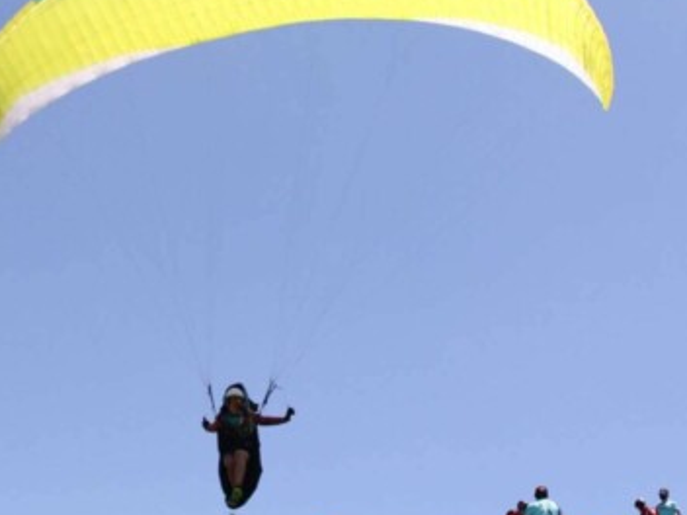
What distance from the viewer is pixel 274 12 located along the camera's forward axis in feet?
44.1

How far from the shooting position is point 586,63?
1435 centimetres

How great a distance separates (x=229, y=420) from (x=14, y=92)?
512 centimetres

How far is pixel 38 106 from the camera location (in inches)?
555

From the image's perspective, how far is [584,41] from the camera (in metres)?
14.2

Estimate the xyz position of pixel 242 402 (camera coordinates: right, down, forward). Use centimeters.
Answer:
(-124, 178, 1340)

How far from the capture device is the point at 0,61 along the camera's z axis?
1383 cm

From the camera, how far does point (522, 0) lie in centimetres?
1345

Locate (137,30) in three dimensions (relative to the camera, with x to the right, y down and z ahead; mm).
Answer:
(-2559, -2832, 13374)

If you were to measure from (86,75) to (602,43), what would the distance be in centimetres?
677

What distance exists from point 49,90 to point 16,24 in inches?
37.3

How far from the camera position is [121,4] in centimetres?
1323

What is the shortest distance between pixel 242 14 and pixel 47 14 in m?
2.46

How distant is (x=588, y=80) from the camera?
14462 mm

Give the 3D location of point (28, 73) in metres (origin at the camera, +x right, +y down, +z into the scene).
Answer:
(-4.06, -2.38, 13.76)

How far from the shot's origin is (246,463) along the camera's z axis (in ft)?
43.3
